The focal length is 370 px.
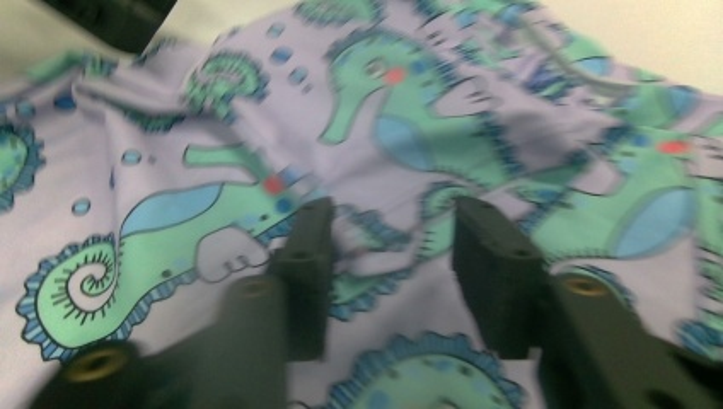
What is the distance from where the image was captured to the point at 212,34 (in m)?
0.189

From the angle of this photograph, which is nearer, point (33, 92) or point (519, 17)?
point (33, 92)

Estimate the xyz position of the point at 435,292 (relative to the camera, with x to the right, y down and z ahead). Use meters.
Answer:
(0.024, 0.029, 0.121)

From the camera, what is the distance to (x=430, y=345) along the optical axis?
112mm

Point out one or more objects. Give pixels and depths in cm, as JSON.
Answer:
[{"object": "wrinkled fabric", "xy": [256, 103], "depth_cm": 15.4}]

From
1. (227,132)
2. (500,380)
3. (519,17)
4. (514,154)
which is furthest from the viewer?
(519,17)

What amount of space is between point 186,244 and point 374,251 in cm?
6.3

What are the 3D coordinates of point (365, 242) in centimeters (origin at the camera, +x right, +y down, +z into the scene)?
(0.2, 1.3, 12.6)

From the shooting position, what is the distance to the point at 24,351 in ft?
0.365

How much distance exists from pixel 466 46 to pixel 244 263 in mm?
135

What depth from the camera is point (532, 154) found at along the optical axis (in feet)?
0.435

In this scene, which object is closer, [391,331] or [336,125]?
[391,331]

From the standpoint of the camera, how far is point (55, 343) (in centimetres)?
11.2

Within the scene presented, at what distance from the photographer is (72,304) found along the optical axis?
0.119m

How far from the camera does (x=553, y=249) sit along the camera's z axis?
0.128m

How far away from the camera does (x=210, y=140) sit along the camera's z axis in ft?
0.503

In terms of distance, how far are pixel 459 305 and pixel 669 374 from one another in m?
0.072

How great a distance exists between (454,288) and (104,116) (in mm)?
154
